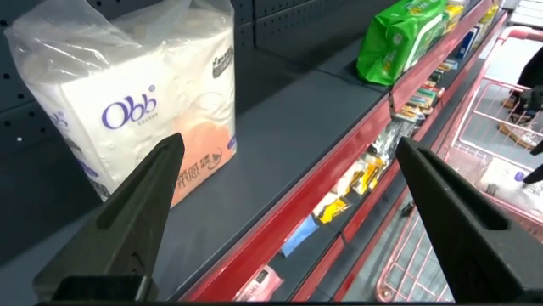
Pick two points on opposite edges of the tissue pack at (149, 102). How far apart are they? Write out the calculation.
Real size ≈ 15.9 cm
Edge pixels: (38, 102), (233, 102)
Size in pixels = 233 − 38 = 195 px
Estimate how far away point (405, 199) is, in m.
1.37
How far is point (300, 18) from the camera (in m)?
0.70
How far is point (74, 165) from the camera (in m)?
0.35
